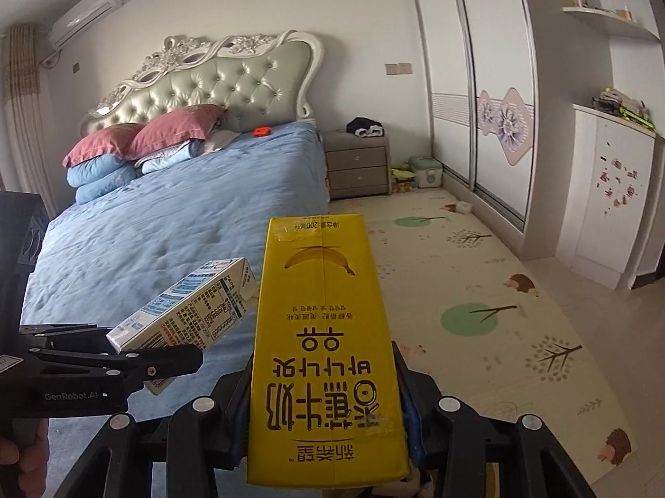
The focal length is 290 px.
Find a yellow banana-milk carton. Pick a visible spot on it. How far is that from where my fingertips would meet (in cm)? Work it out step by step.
Where the fingertips would meet: at (325, 357), depth ≈ 12.9 cm
Yellow banana-milk carton: at (325, 352), depth ≈ 9.5 cm
Ahead = object depth − fingertip depth = 9.5 − 12.9 = -3.4 cm
Right of the fingertips ≈ 0.0 cm
Down from the fingertips ≈ -1.1 cm
Distance = √(ahead² + right² + down²) = √((-3.4)² + 0.0² + (-1.1)²) = 3.6 cm
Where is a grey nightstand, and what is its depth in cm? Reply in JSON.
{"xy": [358, 167], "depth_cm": 175.0}
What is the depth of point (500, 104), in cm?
101.9
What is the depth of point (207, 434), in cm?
6.7
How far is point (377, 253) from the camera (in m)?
1.291
